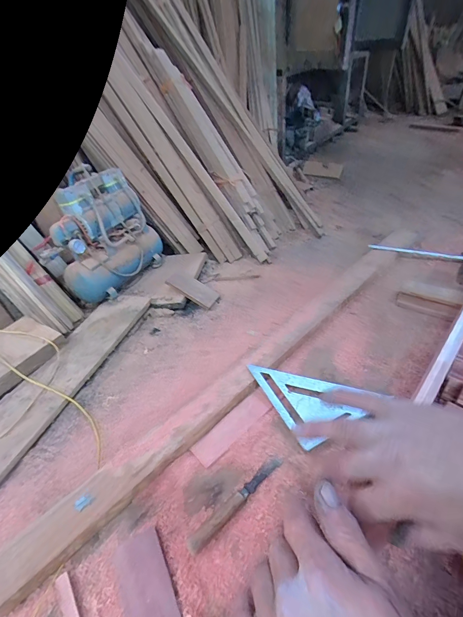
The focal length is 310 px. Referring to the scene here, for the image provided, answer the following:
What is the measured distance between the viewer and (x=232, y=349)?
1.09 metres

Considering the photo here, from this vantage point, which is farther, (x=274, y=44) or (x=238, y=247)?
(x=274, y=44)

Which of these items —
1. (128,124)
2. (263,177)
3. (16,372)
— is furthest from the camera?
(263,177)

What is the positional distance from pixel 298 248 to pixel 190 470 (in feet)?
3.90

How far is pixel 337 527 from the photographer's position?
0.21m

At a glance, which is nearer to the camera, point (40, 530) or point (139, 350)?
point (40, 530)

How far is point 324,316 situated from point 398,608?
0.99 meters

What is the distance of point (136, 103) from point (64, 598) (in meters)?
1.71

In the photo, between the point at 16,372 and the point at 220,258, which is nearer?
the point at 16,372

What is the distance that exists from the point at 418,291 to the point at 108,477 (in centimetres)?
113.9

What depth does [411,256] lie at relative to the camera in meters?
1.36

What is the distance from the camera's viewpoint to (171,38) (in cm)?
157.8

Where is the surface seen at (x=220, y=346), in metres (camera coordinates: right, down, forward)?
(-0.039, 0.136, 1.105)

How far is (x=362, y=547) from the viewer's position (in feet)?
0.66

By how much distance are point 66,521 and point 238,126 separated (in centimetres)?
177.4

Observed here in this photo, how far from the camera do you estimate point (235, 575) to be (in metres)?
0.61

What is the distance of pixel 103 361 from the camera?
1.09 metres

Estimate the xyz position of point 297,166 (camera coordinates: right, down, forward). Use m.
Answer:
(0.514, -1.109, 2.395)

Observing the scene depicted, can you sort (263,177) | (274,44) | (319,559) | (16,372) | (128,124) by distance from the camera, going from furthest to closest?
(274,44) → (263,177) → (128,124) → (16,372) → (319,559)

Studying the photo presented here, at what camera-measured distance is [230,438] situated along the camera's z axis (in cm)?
82.0

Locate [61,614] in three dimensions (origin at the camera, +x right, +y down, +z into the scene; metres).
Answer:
(-0.324, 0.583, 0.585)

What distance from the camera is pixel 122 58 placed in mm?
1471

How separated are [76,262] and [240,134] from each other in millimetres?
1086
